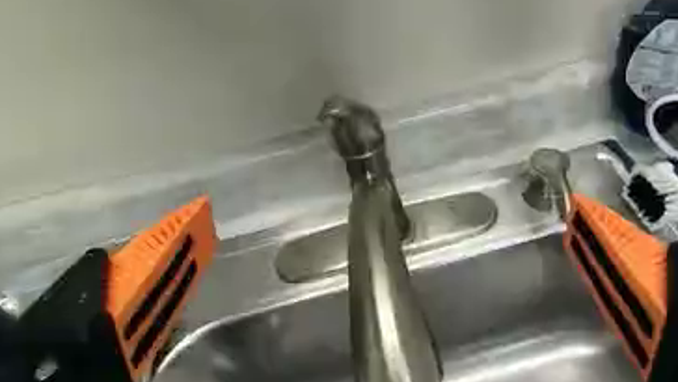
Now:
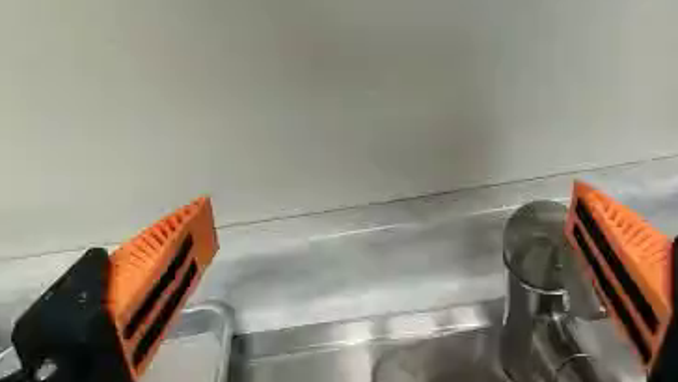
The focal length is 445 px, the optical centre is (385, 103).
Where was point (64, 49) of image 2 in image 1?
[29, 34]
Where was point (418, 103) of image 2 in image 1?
[282, 58]
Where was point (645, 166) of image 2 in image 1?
[454, 95]
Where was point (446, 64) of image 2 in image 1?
[295, 29]
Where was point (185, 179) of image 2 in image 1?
[123, 129]
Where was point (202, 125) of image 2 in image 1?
[131, 85]
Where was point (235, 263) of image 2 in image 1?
[167, 192]
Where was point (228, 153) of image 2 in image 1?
[153, 106]
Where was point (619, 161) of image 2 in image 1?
[437, 93]
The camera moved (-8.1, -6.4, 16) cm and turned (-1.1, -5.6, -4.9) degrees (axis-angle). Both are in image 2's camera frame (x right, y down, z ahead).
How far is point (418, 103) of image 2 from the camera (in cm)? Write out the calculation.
Match in image 1: (282, 58)
Lens distortion: small
With the camera's turn undone = (282, 58) rotated by (1.1, 5.6, 4.9) degrees = (331, 44)
Shift in x = 331 − 418 = -87 px
Pixels from centre = 331 − 385 = -54 px
Depth = (focal length × move right − pixels from centre × move ahead) ÷ shift = (445 × (-8.1) − (-54) × 16) ÷ (-87) = (-3604.5 − (-864)) ÷ (-87) = -2740.5 ÷ (-87) = 31.5 cm
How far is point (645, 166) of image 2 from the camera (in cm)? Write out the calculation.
Match in image 1: (454, 95)
Lens distortion: small
With the camera's turn undone = (454, 95) rotated by (1.1, 5.6, 4.9) degrees = (500, 94)
Shift in x = 500 − 645 = -145 px
Pixels from centre = 500 − 385 = 115 px
Depth = (focal length × move right − pixels from centre × move ahead) ÷ shift = (445 × (-8.1) − 115 × 16) ÷ (-145) = (-3604.5 − 1840) ÷ (-145) = -5444.5 ÷ (-145) = 37.5 cm
